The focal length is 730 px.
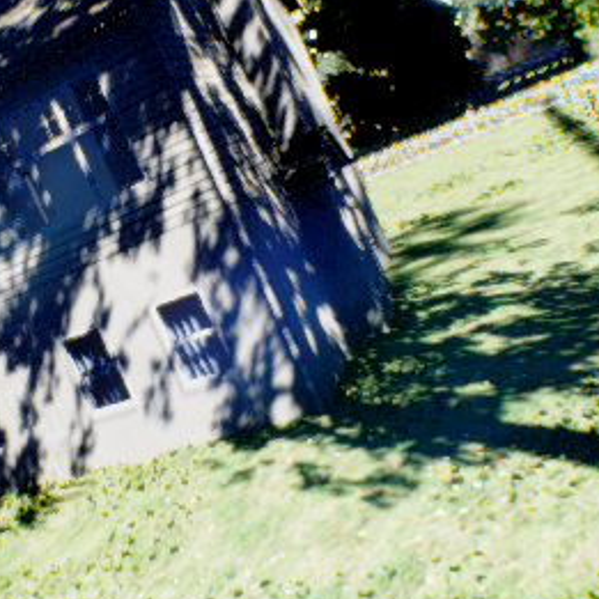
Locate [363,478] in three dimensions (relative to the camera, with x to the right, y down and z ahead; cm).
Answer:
(67, 212, 932)

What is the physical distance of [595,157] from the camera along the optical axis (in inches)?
886

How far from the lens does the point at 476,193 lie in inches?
953

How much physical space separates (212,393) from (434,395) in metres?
3.58

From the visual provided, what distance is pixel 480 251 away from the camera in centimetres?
1752

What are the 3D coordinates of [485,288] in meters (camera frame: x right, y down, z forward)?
(3.26, -0.26, 14.78)

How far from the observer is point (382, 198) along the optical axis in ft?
107

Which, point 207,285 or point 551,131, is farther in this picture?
point 551,131

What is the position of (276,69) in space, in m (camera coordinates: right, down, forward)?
(-0.51, -4.36, 13.93)

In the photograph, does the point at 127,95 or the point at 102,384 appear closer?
the point at 127,95

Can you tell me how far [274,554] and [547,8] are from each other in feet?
124

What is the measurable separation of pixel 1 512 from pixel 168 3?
30.9 feet

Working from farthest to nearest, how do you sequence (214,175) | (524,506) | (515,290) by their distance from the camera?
(515,290)
(214,175)
(524,506)

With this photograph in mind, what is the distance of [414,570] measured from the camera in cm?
729

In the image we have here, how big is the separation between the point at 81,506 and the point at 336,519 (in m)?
5.13

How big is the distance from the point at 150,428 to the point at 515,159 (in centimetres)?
1958

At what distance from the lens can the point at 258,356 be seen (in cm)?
1180

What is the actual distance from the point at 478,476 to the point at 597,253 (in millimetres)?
7142

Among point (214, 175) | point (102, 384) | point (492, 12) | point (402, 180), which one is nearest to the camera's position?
point (214, 175)

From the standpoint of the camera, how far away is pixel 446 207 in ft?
79.9

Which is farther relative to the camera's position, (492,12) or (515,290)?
(492,12)

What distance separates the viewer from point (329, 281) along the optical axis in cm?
1439

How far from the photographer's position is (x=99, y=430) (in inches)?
507
